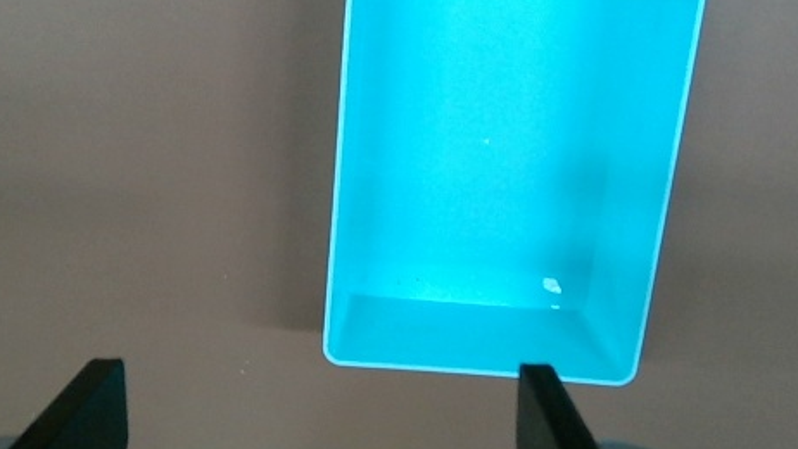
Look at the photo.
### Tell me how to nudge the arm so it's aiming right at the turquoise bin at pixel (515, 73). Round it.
Right: 5 inches / up: 3 inches.

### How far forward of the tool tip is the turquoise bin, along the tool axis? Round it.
16 inches.

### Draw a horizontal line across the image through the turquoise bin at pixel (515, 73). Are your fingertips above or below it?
Below.

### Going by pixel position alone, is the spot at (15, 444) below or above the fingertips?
Below.

